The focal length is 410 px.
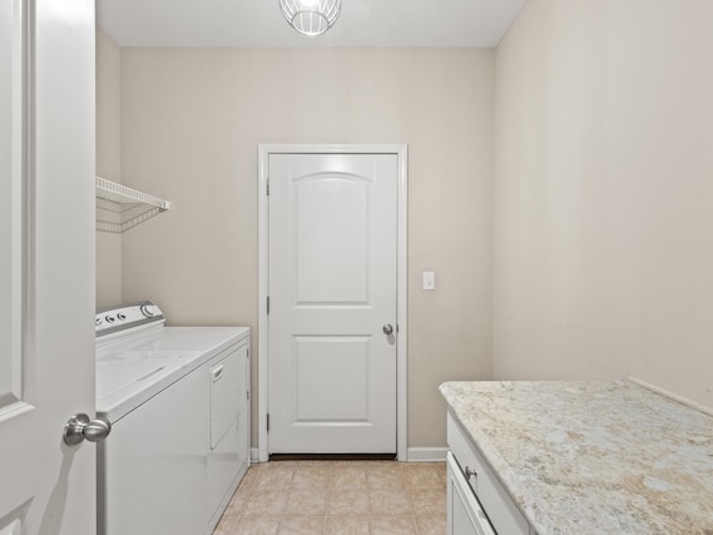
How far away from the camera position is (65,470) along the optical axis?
2.38ft

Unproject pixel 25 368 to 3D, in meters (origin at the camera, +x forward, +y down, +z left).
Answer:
(0.63, 0.16, 0.52)

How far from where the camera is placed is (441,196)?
2.59m

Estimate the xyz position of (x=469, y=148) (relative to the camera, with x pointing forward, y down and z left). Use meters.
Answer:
(2.59, -0.76, -0.72)

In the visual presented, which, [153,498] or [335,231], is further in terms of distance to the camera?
[335,231]

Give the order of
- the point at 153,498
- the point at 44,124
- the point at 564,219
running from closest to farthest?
the point at 44,124 < the point at 153,498 < the point at 564,219

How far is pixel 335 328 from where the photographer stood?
103 inches

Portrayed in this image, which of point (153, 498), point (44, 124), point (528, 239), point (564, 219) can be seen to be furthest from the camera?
point (528, 239)

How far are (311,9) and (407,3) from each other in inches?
35.1

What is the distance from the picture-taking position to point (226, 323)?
8.48 ft

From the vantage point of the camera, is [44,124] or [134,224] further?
[134,224]

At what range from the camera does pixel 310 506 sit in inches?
82.5

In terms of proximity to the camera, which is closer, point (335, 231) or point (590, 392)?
point (590, 392)

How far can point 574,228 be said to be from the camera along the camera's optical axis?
164 centimetres

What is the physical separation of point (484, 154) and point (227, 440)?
2249 mm

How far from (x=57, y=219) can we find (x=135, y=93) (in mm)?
2287

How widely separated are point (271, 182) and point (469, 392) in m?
1.90

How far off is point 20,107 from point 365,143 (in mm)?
2112

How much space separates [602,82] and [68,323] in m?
1.77

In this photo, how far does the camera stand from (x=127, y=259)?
2565 mm

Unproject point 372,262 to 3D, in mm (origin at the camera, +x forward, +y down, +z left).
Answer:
(2594, -32, -105)

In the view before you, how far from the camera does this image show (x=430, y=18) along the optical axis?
228 cm

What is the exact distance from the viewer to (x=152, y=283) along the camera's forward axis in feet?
8.40
